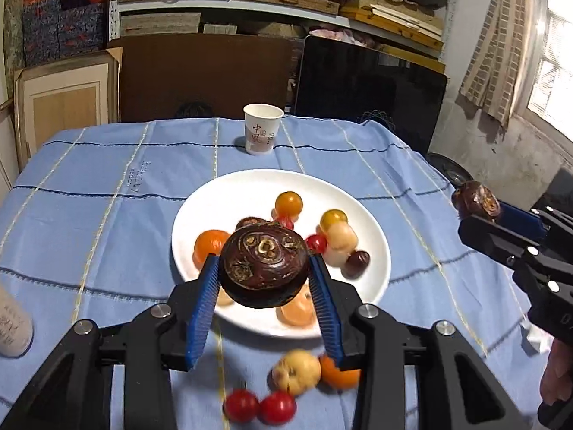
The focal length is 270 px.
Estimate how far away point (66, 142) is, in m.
0.453
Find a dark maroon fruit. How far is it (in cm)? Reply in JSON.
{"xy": [357, 262], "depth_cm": 28.2}
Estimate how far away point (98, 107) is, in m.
1.024
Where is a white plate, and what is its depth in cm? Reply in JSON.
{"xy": [230, 198], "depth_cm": 36.4}
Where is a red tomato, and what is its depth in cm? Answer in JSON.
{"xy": [278, 409], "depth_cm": 15.9}
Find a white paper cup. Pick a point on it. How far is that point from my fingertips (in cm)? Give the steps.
Where the fingertips would meet: pixel (262, 265), depth ≈ 13.1 cm
White paper cup: pixel (261, 118), depth ≈ 44.5 cm
Forward = object depth - fingertip depth = 44.5 - 13.1 = 31.4 cm
Right of the fingertips ≈ -0.3 cm
Down from the fingertips ≈ -16.8 cm
Total distance = √(forward² + right² + down²) = √(31.4² + (-0.3)² + (-16.8)²) = 35.6 cm
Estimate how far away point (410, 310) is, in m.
0.267
